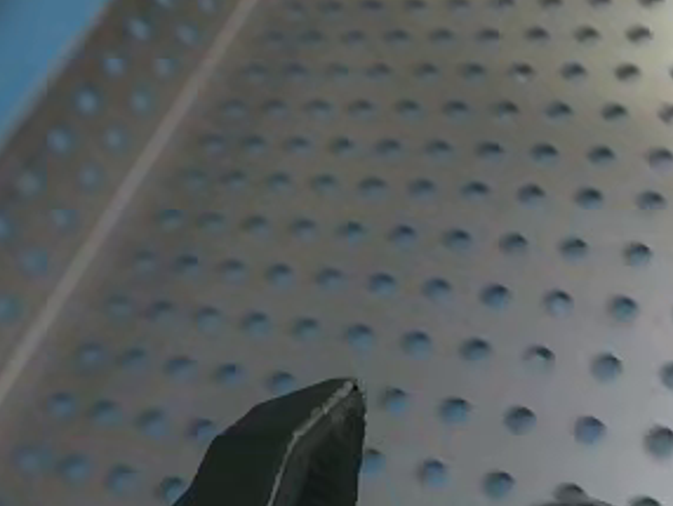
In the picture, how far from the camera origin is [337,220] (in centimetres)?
24.0

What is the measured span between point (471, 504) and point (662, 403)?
4.2cm

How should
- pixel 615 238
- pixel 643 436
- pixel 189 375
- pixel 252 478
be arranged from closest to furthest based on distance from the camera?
pixel 252 478 < pixel 643 436 < pixel 615 238 < pixel 189 375

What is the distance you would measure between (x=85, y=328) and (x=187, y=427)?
50 millimetres

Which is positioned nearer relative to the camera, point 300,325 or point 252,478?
point 252,478

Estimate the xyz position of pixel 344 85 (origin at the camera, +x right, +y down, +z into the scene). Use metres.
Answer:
(0.003, -0.047, 0.272)

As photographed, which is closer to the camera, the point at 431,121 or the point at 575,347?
the point at 575,347

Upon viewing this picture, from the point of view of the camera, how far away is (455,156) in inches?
9.31

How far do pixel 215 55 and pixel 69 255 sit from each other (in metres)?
0.082

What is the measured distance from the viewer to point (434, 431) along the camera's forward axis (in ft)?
0.624

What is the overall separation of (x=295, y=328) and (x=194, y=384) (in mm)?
28

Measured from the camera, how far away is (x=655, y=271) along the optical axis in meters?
0.191

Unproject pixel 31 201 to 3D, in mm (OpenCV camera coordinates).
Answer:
(-82, -13, 272)

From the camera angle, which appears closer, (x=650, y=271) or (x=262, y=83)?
(x=650, y=271)

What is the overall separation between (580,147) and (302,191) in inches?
2.95

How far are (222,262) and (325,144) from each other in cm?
4.3

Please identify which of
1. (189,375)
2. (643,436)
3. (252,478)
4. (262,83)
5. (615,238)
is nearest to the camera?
(252,478)

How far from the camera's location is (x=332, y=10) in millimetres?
297

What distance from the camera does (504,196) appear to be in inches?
8.71

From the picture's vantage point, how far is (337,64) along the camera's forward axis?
11.03 inches

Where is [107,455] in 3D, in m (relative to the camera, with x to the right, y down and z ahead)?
(-0.053, 0.048, 0.224)

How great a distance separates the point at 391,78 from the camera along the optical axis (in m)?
0.266

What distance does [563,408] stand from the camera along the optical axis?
18.1 cm
